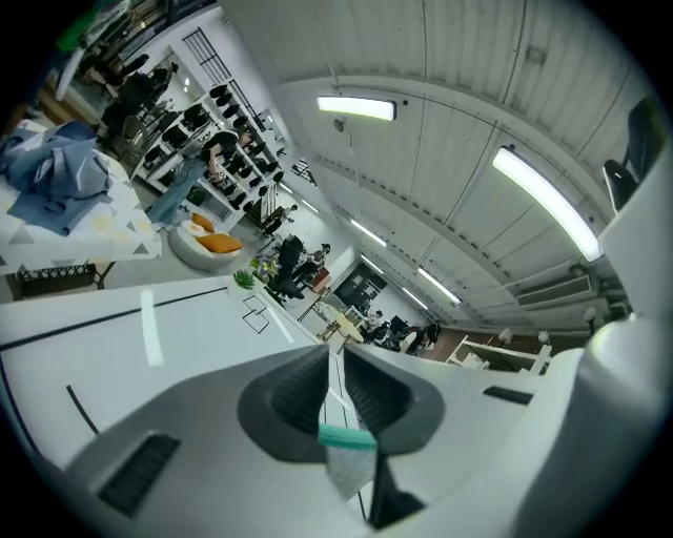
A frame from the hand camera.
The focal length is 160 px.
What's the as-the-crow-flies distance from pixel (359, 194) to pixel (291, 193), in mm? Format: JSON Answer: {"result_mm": 2467}
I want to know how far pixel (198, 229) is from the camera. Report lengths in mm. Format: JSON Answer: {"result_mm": 1609}
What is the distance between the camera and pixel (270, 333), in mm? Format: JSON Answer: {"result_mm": 453}
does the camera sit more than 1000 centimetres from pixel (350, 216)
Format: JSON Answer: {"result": false}
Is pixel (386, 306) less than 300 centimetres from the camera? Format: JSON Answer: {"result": false}
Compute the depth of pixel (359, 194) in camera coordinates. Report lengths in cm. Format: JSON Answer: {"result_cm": 366.2}
